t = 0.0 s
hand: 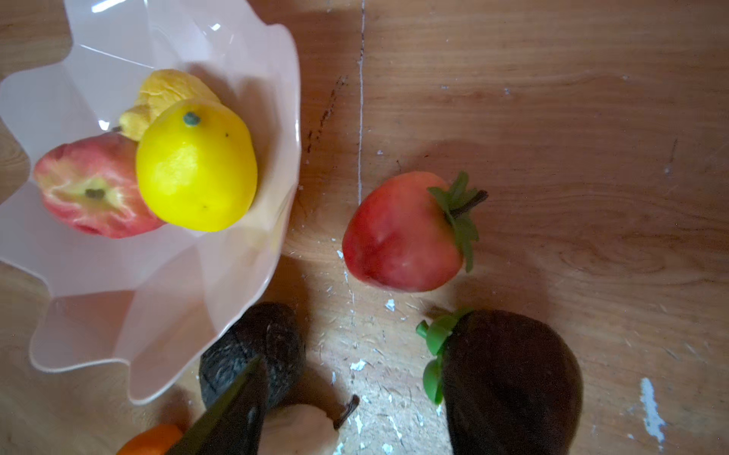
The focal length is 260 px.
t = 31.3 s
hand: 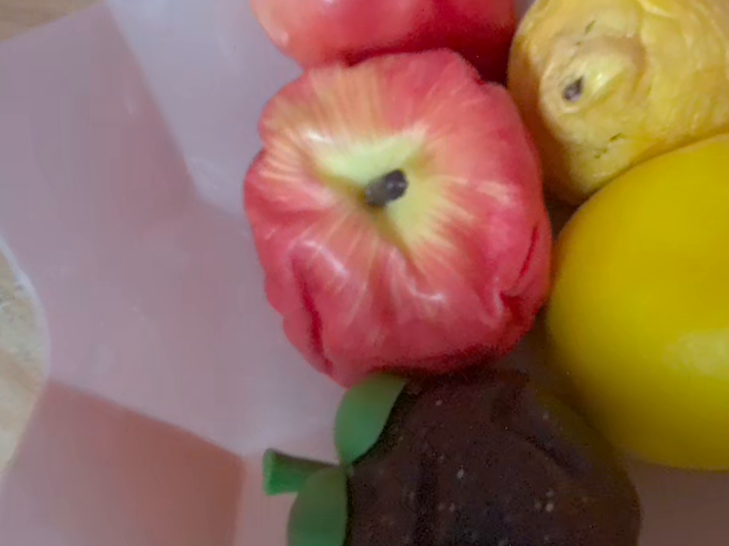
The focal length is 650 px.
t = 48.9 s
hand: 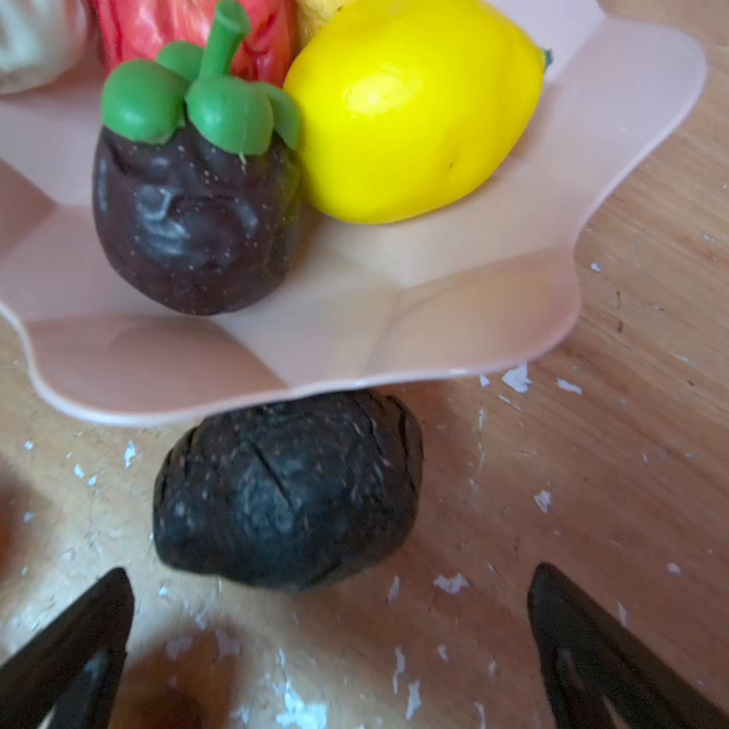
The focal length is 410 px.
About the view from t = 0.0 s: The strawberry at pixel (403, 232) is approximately 6 centimetres in width.
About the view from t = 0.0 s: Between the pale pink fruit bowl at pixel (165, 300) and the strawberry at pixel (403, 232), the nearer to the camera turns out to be the strawberry.
